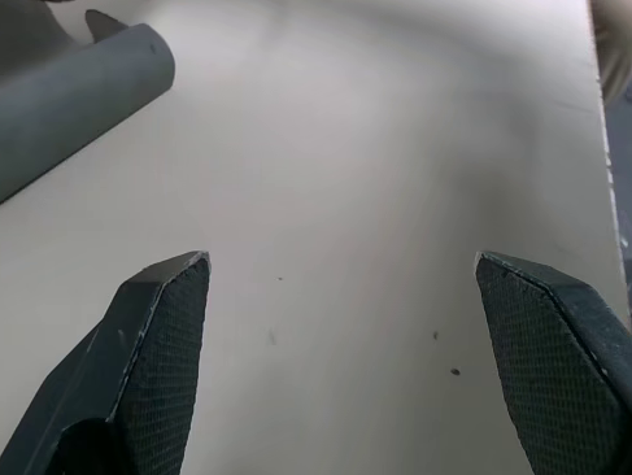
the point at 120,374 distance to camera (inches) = 2.4
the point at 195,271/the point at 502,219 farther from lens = point at 502,219
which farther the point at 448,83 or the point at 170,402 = point at 448,83
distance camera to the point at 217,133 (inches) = 9.2
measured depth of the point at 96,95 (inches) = 8.9
